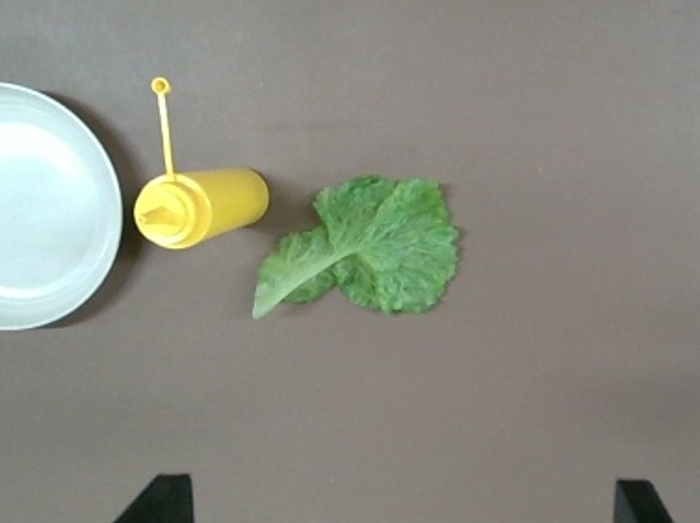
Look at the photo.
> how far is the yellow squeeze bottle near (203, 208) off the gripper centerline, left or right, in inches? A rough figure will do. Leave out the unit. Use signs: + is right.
-6
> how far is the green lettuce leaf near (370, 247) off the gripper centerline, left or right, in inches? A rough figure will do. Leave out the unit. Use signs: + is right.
-2
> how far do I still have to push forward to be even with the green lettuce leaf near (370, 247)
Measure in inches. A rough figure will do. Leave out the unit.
16
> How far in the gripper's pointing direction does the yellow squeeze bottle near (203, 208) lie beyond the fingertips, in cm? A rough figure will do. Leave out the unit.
29
